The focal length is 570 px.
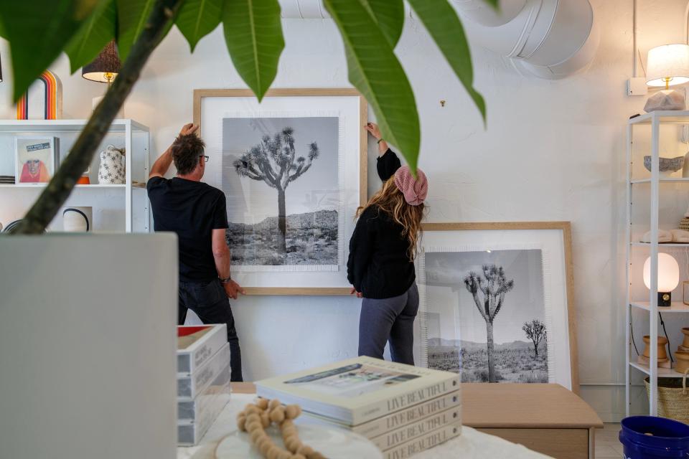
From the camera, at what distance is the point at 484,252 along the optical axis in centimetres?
355

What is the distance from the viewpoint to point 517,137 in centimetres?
357

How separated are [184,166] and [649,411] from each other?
322cm

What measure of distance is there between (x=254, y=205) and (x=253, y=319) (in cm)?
72

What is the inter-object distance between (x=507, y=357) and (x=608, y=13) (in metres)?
2.24

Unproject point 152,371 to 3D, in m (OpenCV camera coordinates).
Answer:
(-0.14, 0.10, 0.41)

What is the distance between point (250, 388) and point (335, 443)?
0.83m

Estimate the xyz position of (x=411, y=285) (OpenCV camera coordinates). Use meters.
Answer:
(0.39, 0.33, 3.30)

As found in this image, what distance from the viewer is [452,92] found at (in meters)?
3.58

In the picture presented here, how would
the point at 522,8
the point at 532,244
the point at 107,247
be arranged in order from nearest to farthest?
the point at 107,247
the point at 522,8
the point at 532,244

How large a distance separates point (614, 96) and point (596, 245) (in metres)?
0.94

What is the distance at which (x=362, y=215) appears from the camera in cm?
320

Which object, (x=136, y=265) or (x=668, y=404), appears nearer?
(x=136, y=265)

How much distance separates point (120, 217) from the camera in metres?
3.69

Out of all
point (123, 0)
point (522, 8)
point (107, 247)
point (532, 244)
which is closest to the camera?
point (107, 247)

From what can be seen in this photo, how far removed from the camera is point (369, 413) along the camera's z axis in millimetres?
741

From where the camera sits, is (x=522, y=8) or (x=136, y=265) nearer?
(x=136, y=265)

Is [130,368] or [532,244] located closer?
[130,368]

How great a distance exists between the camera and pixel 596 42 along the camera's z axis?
3.26 m

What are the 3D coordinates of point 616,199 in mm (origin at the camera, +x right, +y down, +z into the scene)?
(1709, -187, 3580)

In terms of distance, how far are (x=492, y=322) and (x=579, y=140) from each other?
4.14 feet

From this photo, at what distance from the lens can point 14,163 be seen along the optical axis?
3.59m

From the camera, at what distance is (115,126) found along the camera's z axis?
3.47 m
